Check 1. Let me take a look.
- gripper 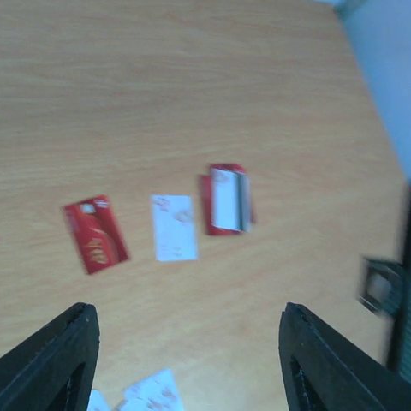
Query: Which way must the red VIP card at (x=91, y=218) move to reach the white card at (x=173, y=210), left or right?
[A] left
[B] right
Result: [B] right
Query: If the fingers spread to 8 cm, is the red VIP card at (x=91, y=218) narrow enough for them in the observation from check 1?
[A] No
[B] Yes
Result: [B] Yes
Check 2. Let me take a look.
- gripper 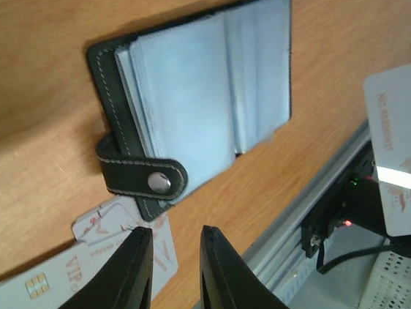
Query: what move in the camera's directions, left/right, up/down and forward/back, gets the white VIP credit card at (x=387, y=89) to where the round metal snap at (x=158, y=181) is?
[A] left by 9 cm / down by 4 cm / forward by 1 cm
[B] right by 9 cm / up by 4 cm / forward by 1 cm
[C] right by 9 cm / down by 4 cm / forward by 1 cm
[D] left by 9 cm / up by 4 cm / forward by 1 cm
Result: [A] left by 9 cm / down by 4 cm / forward by 1 cm
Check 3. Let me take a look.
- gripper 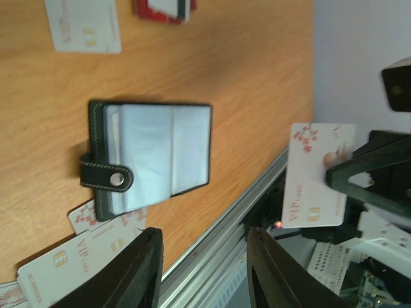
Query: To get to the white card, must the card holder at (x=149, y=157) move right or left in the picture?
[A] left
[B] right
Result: [B] right
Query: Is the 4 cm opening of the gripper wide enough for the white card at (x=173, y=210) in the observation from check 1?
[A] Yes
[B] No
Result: [B] No
